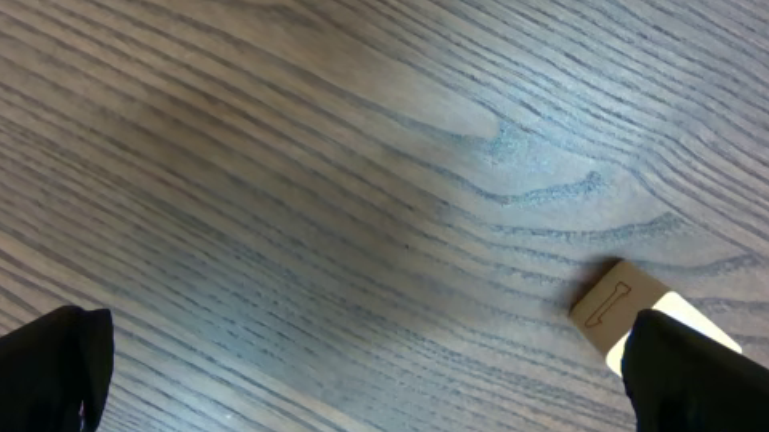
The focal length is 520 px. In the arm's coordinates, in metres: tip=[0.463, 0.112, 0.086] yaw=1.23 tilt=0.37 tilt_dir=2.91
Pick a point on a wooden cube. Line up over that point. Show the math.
Wooden cube: at (628, 292)
Where the gripper would land: (355, 225)
Error right in the image ≈ 0.089 m
Error up in the image ≈ -0.016 m
Image right, in the arm's axes = (cos(yaw), sin(yaw)) = (cos(1.23), sin(1.23)) = (0.334, 0.942)
Image up, in the arm's axes = (-sin(yaw), cos(yaw)) = (-0.942, 0.334)
Move = error right × image right + error up × image up = 0.089 × (0.334, 0.942) + (-0.016) × (-0.942, 0.334) = (0.045, 0.078) m
Target = tip + move = (0.463, 0.112) + (0.045, 0.078) = (0.508, 0.190) m
Length of the move = √(0.045² + 0.078²) = 0.090 m
Already lined up (within 0.02 m)? 0.090 ≥ 0.02, so no
